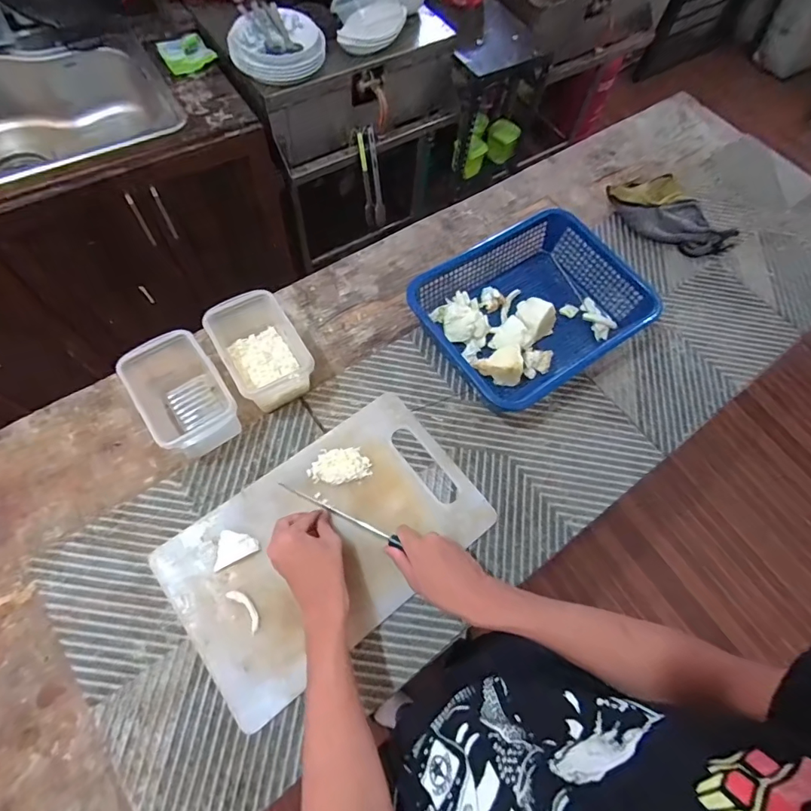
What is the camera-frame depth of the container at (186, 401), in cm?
62.8
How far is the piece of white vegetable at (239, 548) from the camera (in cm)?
58.4
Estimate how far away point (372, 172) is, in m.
1.305
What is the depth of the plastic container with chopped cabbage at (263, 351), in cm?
66.2
